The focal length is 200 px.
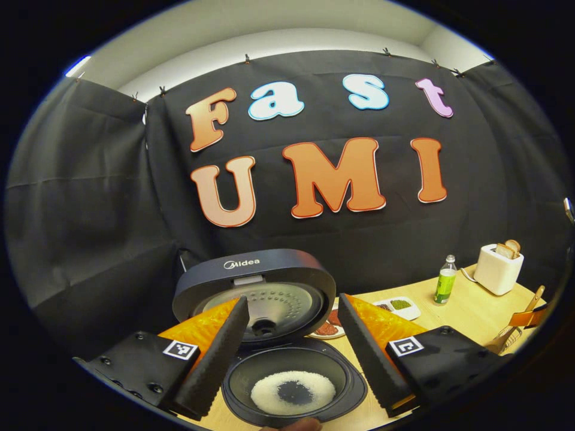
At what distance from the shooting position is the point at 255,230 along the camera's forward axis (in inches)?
30.38

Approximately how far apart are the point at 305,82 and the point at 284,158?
0.42 meters

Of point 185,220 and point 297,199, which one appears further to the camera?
point 185,220

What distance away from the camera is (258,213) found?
758 mm

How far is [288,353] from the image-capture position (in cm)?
25.3

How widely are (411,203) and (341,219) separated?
0.29 meters

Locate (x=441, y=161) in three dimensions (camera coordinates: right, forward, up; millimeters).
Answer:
(621, 559, 251)

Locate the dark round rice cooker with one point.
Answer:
[293, 383]

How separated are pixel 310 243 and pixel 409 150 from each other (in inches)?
22.82

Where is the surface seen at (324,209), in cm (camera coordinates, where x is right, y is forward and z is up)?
(13.8, 69.7, 2.4)

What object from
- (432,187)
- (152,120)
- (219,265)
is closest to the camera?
(219,265)

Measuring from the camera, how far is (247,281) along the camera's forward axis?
17.9 cm

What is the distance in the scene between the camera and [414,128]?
22.51 inches

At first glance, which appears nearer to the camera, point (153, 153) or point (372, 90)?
point (372, 90)

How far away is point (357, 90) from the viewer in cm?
60.2

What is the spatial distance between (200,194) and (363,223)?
0.71m

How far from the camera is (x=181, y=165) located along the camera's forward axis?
83.7 centimetres

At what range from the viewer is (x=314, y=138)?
26.21 inches
